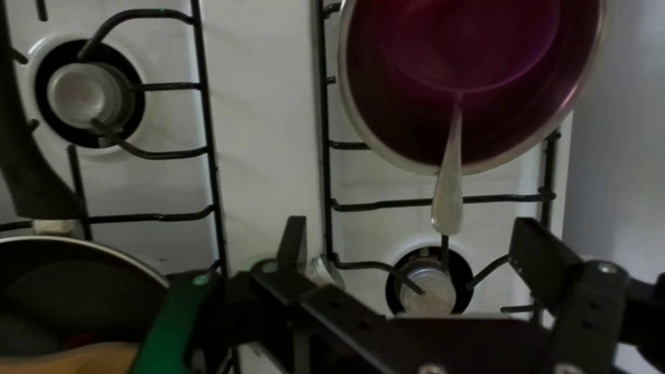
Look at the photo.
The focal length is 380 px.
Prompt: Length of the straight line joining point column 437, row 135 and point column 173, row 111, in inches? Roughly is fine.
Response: 10 in

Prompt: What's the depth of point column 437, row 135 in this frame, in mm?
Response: 304 mm

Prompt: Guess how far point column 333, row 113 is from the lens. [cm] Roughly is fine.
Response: 38 cm

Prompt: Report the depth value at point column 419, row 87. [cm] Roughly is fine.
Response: 29 cm

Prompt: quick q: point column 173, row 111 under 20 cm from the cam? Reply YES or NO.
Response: NO

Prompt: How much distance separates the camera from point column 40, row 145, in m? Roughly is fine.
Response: 0.38 m

